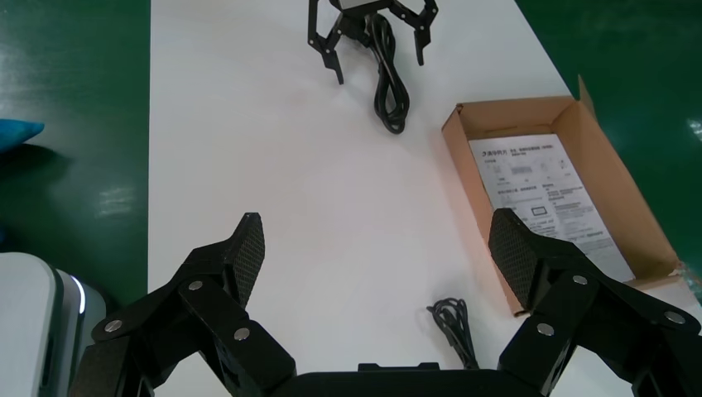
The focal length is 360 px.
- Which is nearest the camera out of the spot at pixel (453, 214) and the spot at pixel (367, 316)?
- The spot at pixel (367, 316) is closer to the camera.
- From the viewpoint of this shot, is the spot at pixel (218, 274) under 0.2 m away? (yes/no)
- yes
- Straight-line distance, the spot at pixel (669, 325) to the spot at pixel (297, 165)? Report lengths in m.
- I'd say 0.357 m.
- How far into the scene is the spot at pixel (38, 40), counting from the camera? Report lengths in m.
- Approximately 0.491 m.
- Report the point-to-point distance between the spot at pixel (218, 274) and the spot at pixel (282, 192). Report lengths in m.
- 0.286 m
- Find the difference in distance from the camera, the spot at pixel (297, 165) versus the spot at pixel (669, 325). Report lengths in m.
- Roughly 0.322 m farther from the camera.
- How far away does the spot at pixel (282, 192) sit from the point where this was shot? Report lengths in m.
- The depth is 0.386 m.
